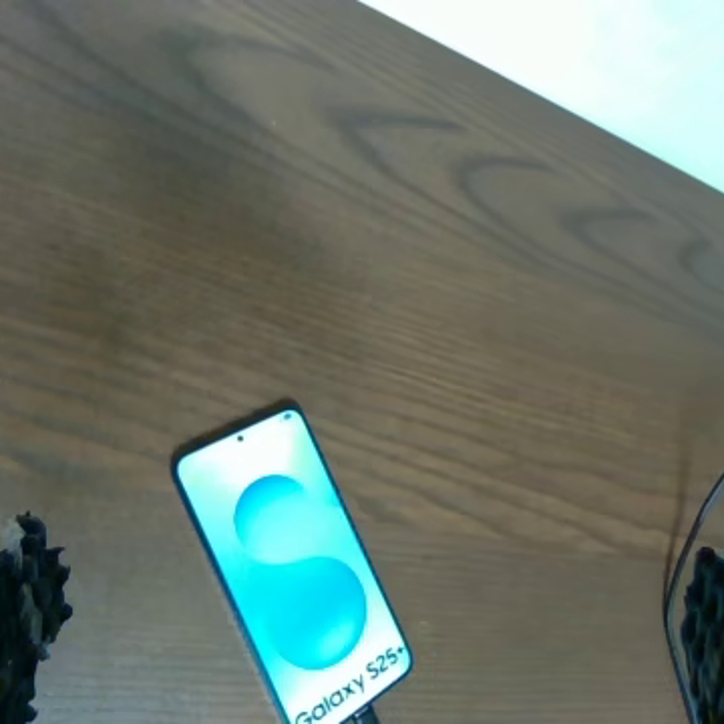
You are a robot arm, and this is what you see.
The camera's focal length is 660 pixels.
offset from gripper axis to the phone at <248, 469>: 6.5 cm left; 12.2 cm down.
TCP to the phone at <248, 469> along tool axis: 20.3 cm.
